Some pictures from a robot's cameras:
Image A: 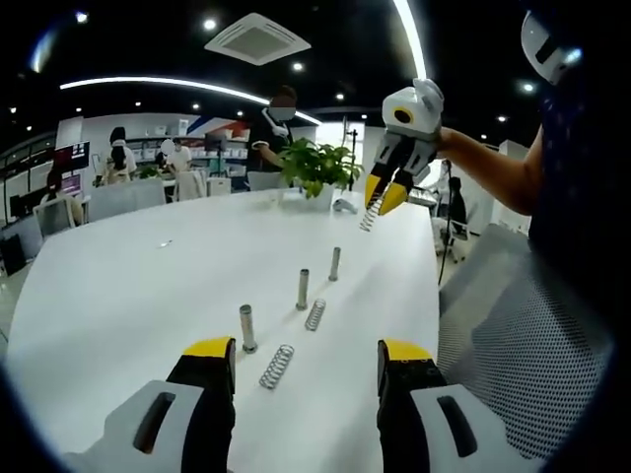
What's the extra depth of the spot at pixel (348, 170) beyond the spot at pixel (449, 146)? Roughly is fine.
633mm
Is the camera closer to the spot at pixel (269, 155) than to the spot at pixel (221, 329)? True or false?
False
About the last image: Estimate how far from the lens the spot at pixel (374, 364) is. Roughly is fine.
191mm
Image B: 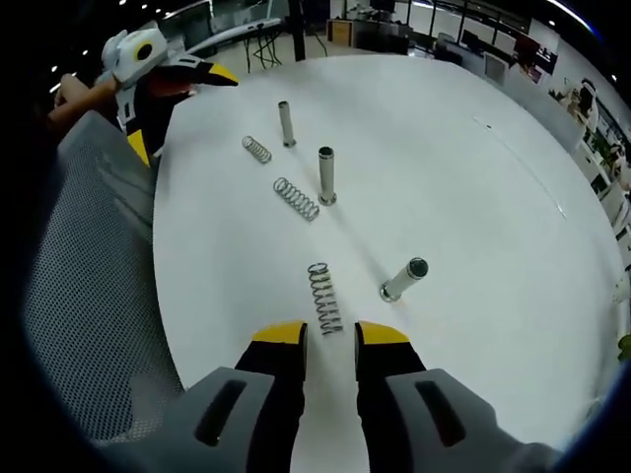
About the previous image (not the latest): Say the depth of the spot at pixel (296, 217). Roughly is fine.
765mm
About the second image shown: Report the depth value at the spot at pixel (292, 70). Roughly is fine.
412mm
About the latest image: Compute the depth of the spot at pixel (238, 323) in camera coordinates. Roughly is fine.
137mm
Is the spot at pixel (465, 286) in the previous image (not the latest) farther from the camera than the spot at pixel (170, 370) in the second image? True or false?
True
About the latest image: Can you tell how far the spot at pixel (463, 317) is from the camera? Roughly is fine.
129mm
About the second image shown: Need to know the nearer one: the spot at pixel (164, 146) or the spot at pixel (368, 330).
The spot at pixel (368, 330)
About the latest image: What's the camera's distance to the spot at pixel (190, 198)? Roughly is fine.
203mm
